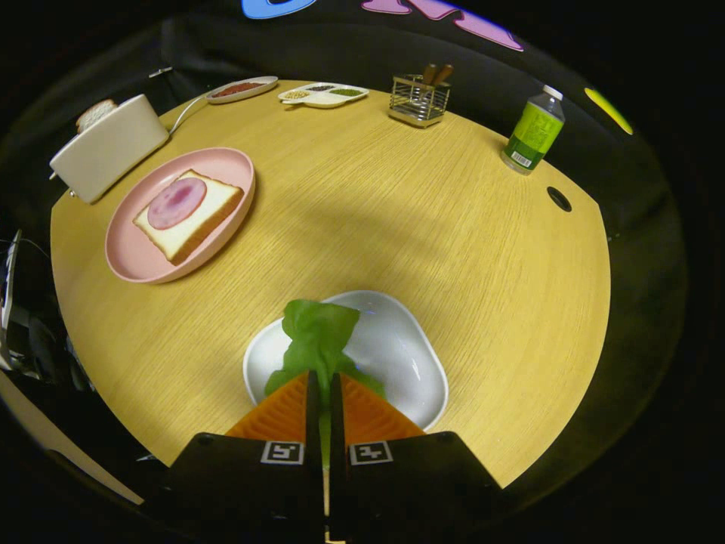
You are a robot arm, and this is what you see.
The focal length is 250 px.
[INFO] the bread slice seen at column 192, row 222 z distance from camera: 0.20 m
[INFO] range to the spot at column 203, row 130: 0.36 m
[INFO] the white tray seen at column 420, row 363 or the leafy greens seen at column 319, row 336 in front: The leafy greens
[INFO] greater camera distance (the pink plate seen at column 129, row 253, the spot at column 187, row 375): The pink plate seen at column 129, row 253
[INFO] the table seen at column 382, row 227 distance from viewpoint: 0.24 m
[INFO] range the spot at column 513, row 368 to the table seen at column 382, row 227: 0.21 m
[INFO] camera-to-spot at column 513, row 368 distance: 0.19 m
